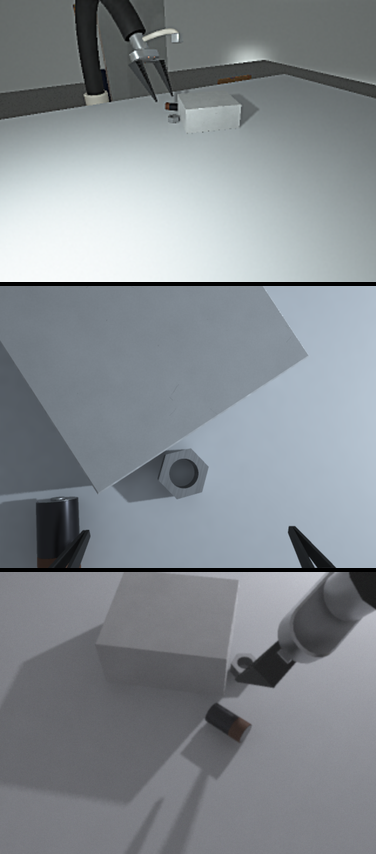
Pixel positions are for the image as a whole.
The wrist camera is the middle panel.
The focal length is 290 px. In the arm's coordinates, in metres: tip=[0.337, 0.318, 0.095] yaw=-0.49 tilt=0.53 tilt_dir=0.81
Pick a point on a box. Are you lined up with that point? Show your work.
Box: pixel (141, 363)
Going straight down, the gripper lands at: (175, 509)
Offset right in the image ≈ -0.024 m
Offset up in the image ≈ 0.088 m
Image right, in the arm's axes = (cos(yaw), sin(yaw)) = (cos(-0.49), sin(-0.49)) = (0.882, -0.471)
Image up, in the arm's axes = (-sin(yaw), cos(yaw)) = (0.471, 0.882)
Move = offset right × image right + offset up × image up = -0.024 × (0.882, -0.471) + 0.088 × (0.471, 0.882) = (0.020, 0.089) m
New position = tip + move = (0.337, 0.318) + (0.020, 0.089) = (0.357, 0.407) m
Length of the move = √(0.020² + 0.089²) = 0.091 m
Lined up (within 0.02 m)? 0.091 ≥ 0.02, so no
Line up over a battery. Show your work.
Battery: pixel (55, 527)
Going straight down, the gripper lands at: (175, 509)
Offset right in the image ≈ -0.077 m
Offset up in the image ≈ -0.004 m
Image right, in the arm's axes = (cos(yaw), sin(yaw)) = (cos(-0.49), sin(-0.49)) = (0.882, -0.471)
Image up, in the arm's axes = (-sin(yaw), cos(yaw)) = (0.471, 0.882)
Move = offset right × image right + offset up × image up = -0.077 × (0.882, -0.471) + (-0.004) × (0.471, 0.882) = (-0.070, 0.033) m
New position = tip + move = (0.337, 0.318) + (-0.070, 0.033) = (0.267, 0.351) m
Length of the move = √((-0.070)² + 0.033²) = 0.077 m
Lined up already (within 0.02 m)? 0.077 ≥ 0.02, so no
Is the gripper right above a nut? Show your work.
Nut: pixel (196, 480)
Going straight down, the gripper lands at: (175, 509)
Offset right in the image ≈ 0.014 m
Offset up in the image ≈ 0.022 m
Image right, in the arm's axes = (cos(yaw), sin(yaw)) = (cos(-0.49), sin(-0.49)) = (0.882, -0.471)
Image up, in the arm's axes = (-sin(yaw), cos(yaw)) = (0.471, 0.882)
Move = offset right × image right + offset up × image up = 0.014 × (0.882, -0.471) + 0.022 × (0.471, 0.882) = (0.023, 0.013) m
New position = tip + move = (0.337, 0.318) + (0.023, 0.013) = (0.360, 0.331) m
Length of the move = √(0.023² + 0.013²) = 0.026 m
Lined up (within 0.02 m)? 0.026 ≥ 0.02, so no
